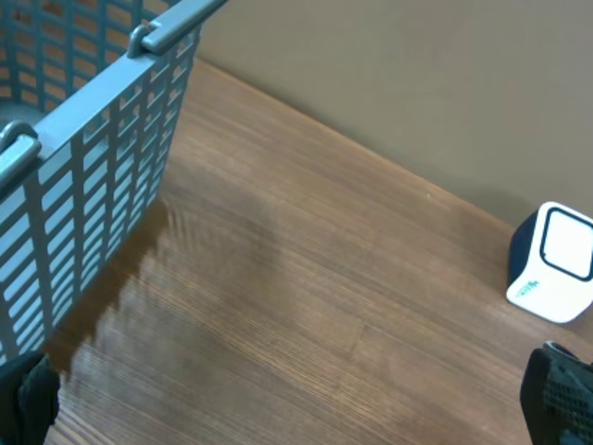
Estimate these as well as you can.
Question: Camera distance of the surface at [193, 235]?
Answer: The depth is 20.4 in.

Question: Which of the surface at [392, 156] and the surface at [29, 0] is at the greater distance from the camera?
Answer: The surface at [392, 156] is deeper.

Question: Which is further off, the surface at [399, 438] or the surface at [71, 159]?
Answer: The surface at [399, 438] is the farther one.

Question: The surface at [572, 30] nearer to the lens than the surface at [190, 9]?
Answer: No.

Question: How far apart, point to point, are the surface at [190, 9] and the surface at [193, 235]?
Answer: They're about 11.3 in apart.

